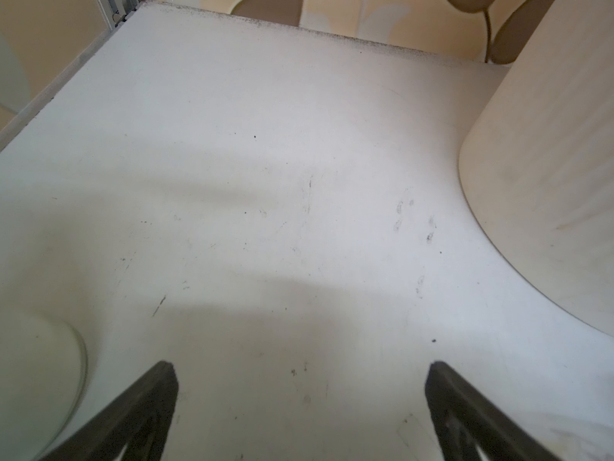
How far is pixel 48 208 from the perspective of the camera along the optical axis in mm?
162

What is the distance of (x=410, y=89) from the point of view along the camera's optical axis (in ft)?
0.943

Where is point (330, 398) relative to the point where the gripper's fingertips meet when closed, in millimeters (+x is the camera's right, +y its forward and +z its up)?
(14, 36, -30)

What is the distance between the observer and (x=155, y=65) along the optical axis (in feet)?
0.825

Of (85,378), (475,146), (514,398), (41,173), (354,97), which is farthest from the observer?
(354,97)

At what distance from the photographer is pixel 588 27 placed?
13.0 cm

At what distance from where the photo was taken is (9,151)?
17.9 centimetres

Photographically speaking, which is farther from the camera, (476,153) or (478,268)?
(476,153)

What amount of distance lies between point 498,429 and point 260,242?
13.7cm

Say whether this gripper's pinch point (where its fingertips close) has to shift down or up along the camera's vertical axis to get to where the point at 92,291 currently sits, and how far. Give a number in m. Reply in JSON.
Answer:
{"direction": "up", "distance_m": 0.018}

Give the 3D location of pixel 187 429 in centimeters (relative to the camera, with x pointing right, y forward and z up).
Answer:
(-5.5, 11.8, -8.6)

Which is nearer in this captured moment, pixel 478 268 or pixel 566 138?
pixel 566 138

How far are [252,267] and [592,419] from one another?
205 millimetres

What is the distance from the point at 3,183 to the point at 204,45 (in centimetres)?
21.7

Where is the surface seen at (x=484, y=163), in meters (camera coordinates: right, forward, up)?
(0.134, 0.197, 0.048)

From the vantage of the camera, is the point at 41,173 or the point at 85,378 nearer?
the point at 85,378

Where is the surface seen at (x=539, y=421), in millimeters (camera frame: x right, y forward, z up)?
(124, 139, -95)

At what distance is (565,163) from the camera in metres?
0.142

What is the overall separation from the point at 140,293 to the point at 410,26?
422 millimetres

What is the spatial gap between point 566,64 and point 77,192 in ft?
0.984

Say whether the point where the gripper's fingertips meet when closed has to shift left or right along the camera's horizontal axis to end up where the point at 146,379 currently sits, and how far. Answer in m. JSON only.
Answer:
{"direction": "left", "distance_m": 0.050}

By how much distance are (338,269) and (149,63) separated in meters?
0.266

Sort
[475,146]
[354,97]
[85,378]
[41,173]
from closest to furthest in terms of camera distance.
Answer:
[85,378]
[41,173]
[475,146]
[354,97]

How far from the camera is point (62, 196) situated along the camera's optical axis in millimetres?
167

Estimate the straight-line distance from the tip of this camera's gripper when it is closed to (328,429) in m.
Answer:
0.052

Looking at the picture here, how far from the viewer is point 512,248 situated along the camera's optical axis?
0.593ft

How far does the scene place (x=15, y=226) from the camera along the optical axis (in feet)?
0.503
